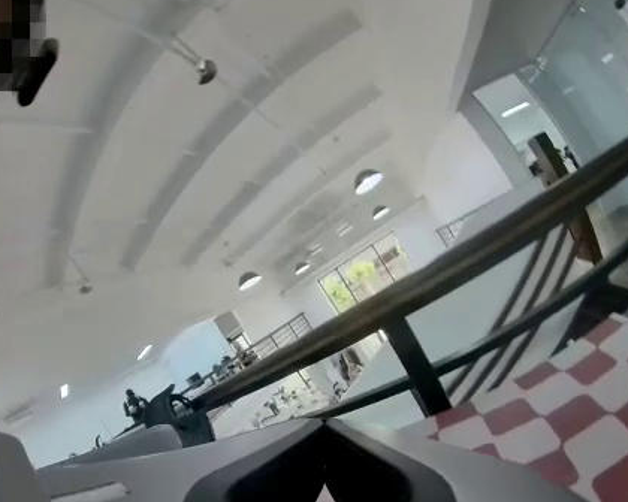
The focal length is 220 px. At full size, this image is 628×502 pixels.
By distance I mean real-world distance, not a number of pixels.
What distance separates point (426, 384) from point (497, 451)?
242 millimetres

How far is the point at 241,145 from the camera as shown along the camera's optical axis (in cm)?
316.5

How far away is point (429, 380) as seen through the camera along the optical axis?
0.43 m

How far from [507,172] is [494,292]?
67.53 inches

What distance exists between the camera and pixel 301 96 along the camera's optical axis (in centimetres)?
291.6

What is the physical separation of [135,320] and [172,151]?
2.89m

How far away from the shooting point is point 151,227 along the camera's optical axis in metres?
3.30

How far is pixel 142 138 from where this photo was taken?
2.20 meters

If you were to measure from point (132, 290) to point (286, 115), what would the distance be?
3.78m

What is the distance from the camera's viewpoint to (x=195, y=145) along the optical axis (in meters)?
2.81

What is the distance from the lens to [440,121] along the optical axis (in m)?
2.67

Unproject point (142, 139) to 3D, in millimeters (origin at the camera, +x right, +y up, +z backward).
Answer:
(-1887, 1325, -2210)

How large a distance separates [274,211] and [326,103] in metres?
2.28

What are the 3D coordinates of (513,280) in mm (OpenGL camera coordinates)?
(1611, -156, -1461)

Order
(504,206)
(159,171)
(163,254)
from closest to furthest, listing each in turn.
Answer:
(504,206) → (159,171) → (163,254)

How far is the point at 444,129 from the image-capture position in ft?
9.22

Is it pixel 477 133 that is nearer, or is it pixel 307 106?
pixel 477 133

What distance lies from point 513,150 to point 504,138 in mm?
181

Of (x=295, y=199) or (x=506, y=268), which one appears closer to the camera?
(x=506, y=268)

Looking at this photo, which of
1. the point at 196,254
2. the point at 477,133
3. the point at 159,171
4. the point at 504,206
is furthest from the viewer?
the point at 196,254

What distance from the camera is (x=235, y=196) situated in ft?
13.04

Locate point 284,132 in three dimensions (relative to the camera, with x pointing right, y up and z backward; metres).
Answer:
(-0.435, 1.770, -3.320)

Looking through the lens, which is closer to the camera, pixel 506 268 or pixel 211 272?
pixel 506 268
